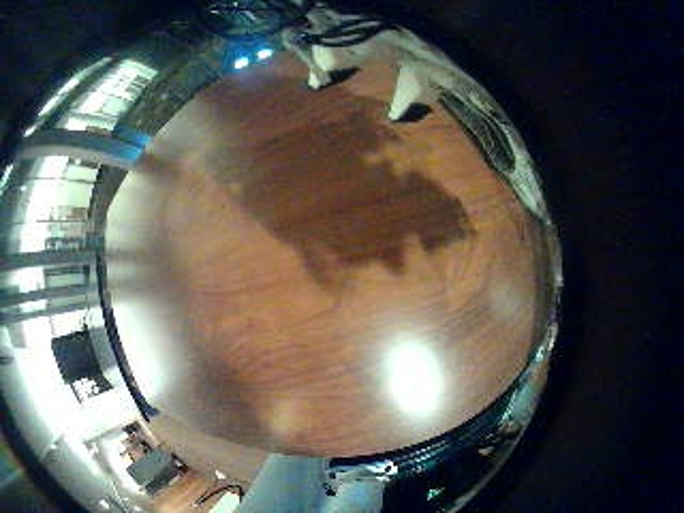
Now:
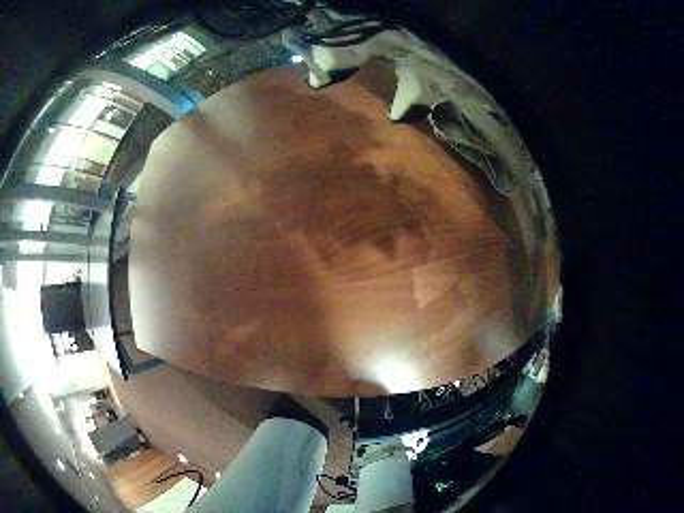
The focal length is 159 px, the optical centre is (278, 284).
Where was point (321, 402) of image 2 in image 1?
hidden
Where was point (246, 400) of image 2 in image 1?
hidden
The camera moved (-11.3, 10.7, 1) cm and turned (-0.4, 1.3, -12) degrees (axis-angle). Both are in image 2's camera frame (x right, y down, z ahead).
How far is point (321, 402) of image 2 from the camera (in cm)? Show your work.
In image 1: hidden, so can't triangulate
Depth by eye ~ 88.0 cm
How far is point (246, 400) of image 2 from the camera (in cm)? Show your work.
In image 1: hidden, so can't triangulate
Depth by eye ~ 107.6 cm
